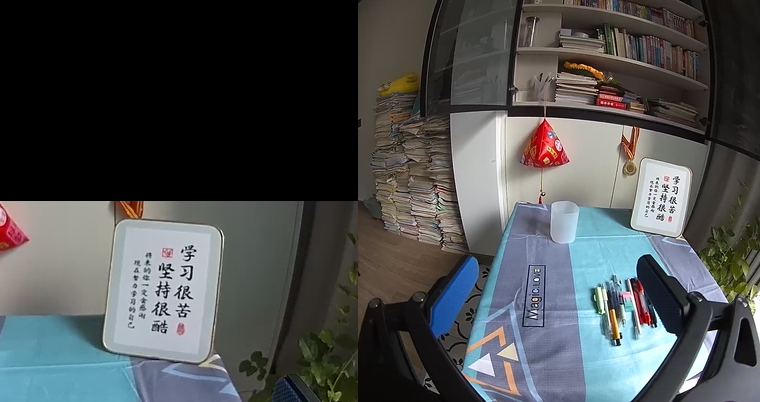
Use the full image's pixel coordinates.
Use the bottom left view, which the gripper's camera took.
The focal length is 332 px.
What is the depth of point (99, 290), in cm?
90.9
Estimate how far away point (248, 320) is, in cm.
99.5
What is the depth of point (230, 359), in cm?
104.8
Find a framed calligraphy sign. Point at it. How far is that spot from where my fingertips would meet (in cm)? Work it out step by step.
Where the fingertips would meet: pixel (136, 371), depth ~ 12.9 cm
Framed calligraphy sign: pixel (164, 291), depth ~ 56.5 cm
Ahead = object depth - fingertip depth = 56.5 - 12.9 = 43.6 cm
Right of the fingertips ~ 5.0 cm
Down from the fingertips ~ -1.7 cm
Straight-line distance = sqrt(ahead**2 + right**2 + down**2) = sqrt(43.6**2 + 5.0**2 + (-1.7)**2) = 43.9 cm
